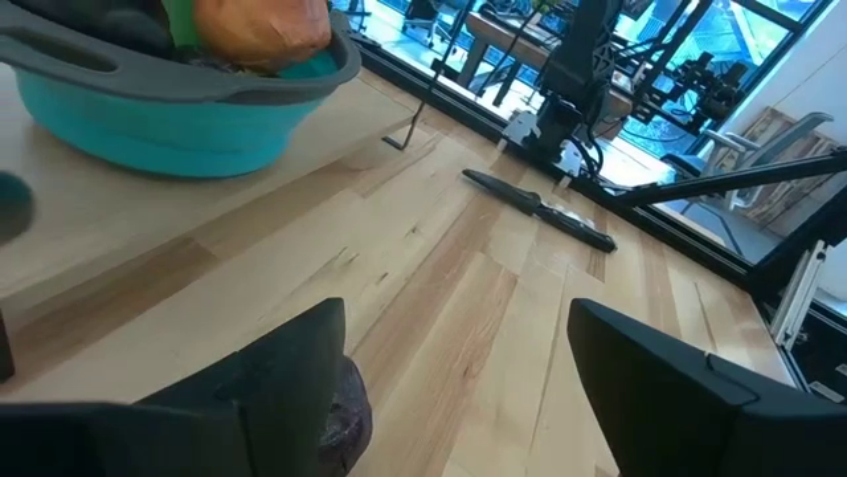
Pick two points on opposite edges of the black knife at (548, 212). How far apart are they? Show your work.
Physical size: about 20.4 cm
Endpoints: (463, 169), (616, 246)
Apparent size = sqrt((616 - 463)^2 + (246 - 169)^2) = 171 px
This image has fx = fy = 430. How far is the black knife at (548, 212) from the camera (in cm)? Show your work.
Distance from the camera = focal length * physical size / apparent size = 430 * 20.4 / 171 = 51.3 cm
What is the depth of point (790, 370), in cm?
47.6
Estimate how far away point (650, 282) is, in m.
0.502
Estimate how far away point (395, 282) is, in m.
0.321
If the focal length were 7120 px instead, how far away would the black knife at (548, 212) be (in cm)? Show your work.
Distance from the camera = focal length * physical size / apparent size = 7120 * 20.4 / 171 = 849.4 cm
